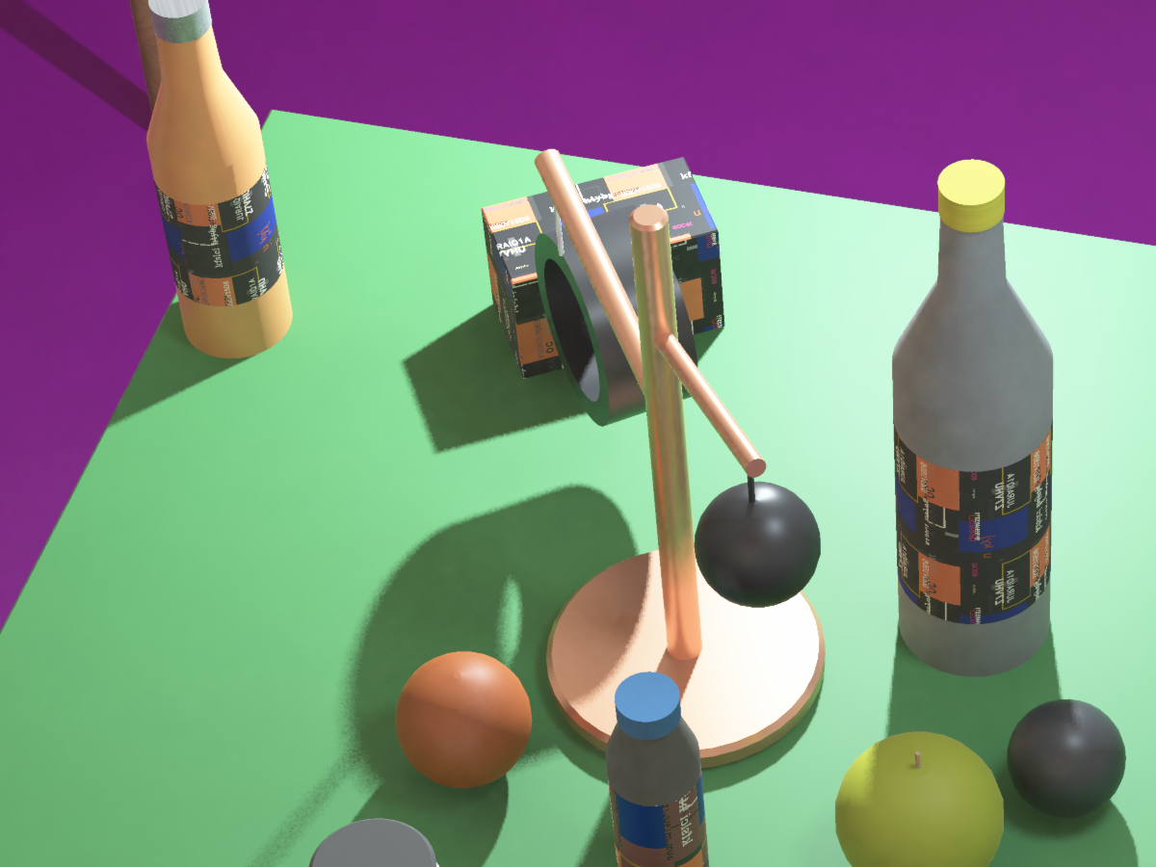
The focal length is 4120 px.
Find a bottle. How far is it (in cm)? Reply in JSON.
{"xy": [214, 193], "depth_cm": 215.5}
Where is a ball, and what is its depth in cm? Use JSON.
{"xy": [463, 720], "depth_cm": 197.8}
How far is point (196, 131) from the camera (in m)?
2.133
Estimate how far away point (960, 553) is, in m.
1.984
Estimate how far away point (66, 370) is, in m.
3.162
